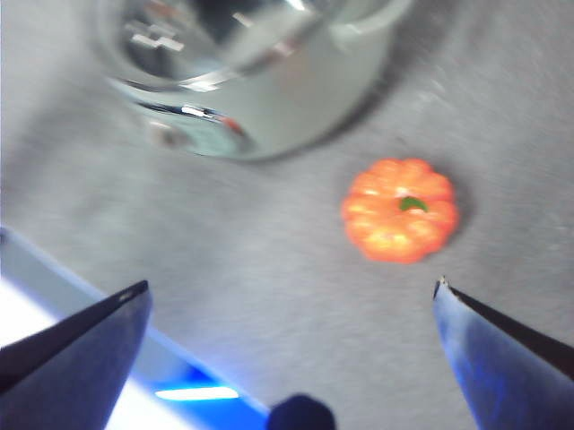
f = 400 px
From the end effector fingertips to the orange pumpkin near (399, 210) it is 6.9 inches.
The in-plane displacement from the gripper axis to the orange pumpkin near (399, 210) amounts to 3.0 inches to the right and 1.2 inches down.
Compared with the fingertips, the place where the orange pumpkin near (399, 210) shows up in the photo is higher.
